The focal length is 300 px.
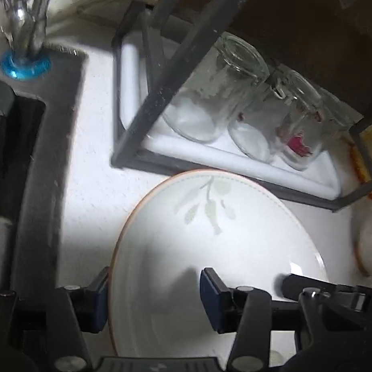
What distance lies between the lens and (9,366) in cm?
4.9

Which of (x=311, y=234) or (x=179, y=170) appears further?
(x=311, y=234)

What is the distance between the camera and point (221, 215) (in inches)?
8.01

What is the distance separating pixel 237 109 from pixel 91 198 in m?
0.16

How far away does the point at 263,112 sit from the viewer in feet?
0.91

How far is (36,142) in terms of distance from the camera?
183 millimetres

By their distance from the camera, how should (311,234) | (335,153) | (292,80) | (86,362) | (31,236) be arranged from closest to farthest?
(86,362) < (31,236) < (292,80) < (311,234) < (335,153)

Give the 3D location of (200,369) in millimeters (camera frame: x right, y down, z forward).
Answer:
(4, 39, 56)

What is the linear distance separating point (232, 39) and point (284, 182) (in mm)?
141

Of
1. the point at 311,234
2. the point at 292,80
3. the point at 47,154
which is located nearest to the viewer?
the point at 47,154

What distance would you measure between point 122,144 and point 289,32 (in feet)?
0.57

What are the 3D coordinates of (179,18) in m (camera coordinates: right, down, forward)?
(-0.003, -0.128, 0.206)

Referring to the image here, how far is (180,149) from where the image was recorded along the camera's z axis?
0.727 ft

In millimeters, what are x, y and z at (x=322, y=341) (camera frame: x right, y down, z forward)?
(36, 39, 65)

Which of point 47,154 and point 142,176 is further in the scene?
point 142,176

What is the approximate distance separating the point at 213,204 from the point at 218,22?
11.7 cm

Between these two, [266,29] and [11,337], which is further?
[266,29]

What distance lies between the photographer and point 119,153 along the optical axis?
0.19 metres

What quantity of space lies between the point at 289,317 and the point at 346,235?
0.30m

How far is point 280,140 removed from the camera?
1.009ft

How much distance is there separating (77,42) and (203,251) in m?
0.22

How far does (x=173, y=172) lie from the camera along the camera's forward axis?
228 mm

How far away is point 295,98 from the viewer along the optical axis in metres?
0.27
